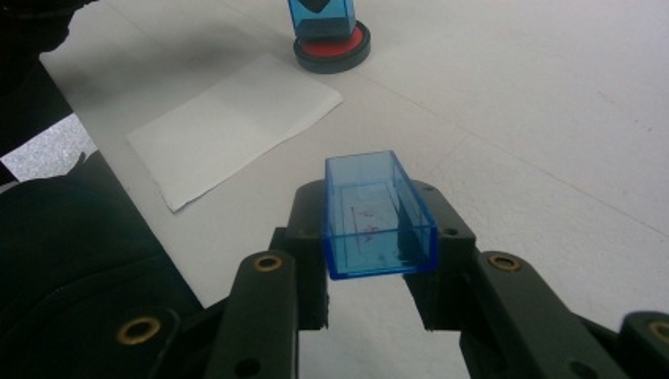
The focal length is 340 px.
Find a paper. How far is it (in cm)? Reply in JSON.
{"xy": [198, 144], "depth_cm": 27.0}
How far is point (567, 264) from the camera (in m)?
0.177
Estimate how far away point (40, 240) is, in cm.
22.6
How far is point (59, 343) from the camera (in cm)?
17.9
